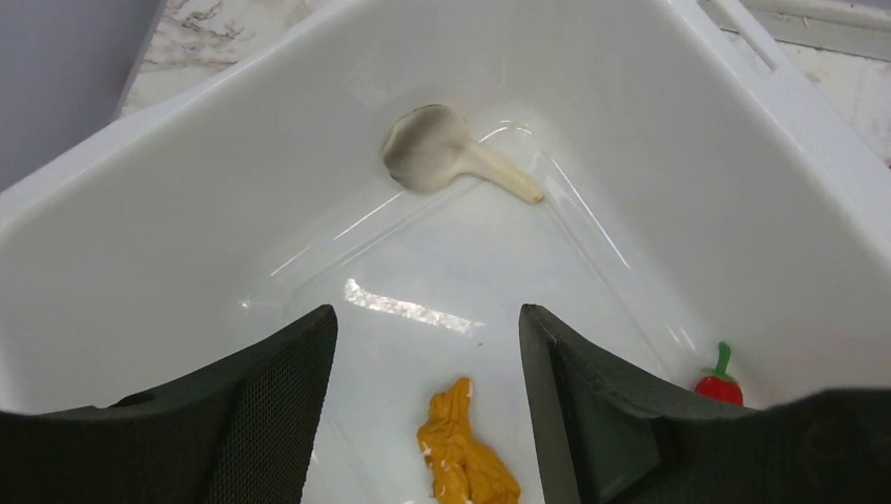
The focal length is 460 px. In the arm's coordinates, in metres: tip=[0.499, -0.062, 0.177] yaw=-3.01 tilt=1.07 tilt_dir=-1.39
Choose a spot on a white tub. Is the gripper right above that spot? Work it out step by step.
White tub: at (221, 217)
Going straight down, the gripper lands at: (459, 330)
Gap right in the picture: about -0.124 m
Gap up in the picture: about 0.059 m
Picture right, in the arm's axes = (cos(yaw), sin(yaw)) = (cos(-3.01), sin(-3.01)) = (-0.991, -0.131)
Picture up, in the arm's axes = (-sin(yaw), cos(yaw)) = (0.131, -0.991)
Move = gap right * picture right + gap up * picture up = -0.124 * (-0.991, -0.131) + 0.059 * (0.131, -0.991) = (0.131, -0.042) m
New position = tip + move = (0.499, -0.062) + (0.131, -0.042) = (0.630, -0.104) m
Length of the move = sqrt(0.131^2 + (-0.042)^2) = 0.138 m
Lined up (within 0.02 m)? 0.138 >= 0.02, so no
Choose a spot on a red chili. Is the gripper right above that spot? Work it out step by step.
Red chili: at (716, 385)
Going straight down, the gripper lands at: (459, 330)
Gap right in the picture: about 0.147 m
Gap up in the picture: about -0.034 m
Picture right, in the arm's axes = (cos(yaw), sin(yaw)) = (cos(-3.01), sin(-3.01)) = (-0.991, -0.131)
Picture up, in the arm's axes = (-sin(yaw), cos(yaw)) = (0.131, -0.991)
Move = gap right * picture right + gap up * picture up = 0.147 * (-0.991, -0.131) + (-0.034) * (0.131, -0.991) = (-0.150, 0.014) m
New position = tip + move = (0.499, -0.062) + (-0.150, 0.014) = (0.349, -0.048) m
Length of the move = sqrt((-0.150)^2 + 0.014^2) = 0.151 m
Lined up (within 0.02 m)? 0.151 >= 0.02, so no
